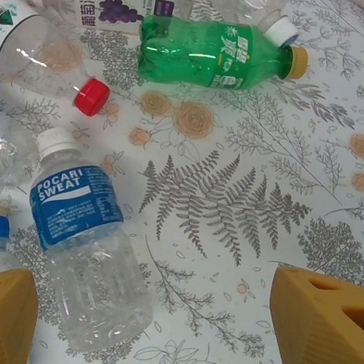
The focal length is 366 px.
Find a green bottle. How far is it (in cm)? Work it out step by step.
Pixel: (211, 54)
Edges: (140, 47), (292, 61)
Size in the image = √((292 − 140)² + (61 − 47)²) = 153 px
Physical size ≈ 14.5 cm
Depth = focal length × physical size ÷ size in the image = 366 × 14.5 ÷ 153 = 34.7 cm
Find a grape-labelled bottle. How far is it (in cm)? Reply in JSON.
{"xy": [123, 3], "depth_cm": 33.9}
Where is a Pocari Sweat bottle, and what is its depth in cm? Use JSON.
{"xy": [82, 239], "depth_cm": 25.8}
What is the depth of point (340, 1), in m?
0.434
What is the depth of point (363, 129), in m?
0.376
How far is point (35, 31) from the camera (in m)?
0.301
